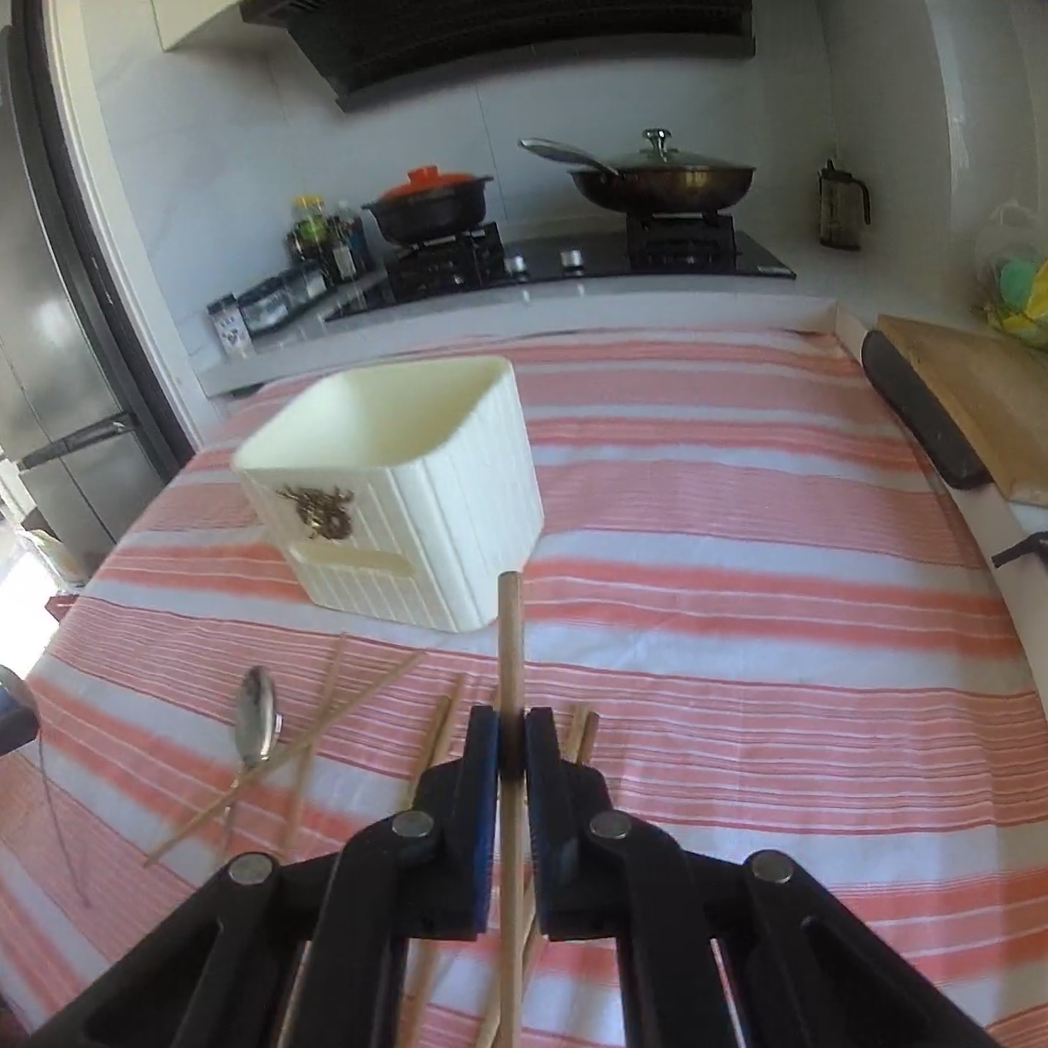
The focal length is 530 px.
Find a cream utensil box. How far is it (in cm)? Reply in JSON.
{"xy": [396, 486], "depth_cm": 24.3}
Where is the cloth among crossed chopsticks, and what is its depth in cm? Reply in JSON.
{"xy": [367, 740], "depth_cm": 28.0}
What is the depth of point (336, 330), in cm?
72.0
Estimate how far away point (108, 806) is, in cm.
26.7
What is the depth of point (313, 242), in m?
0.96
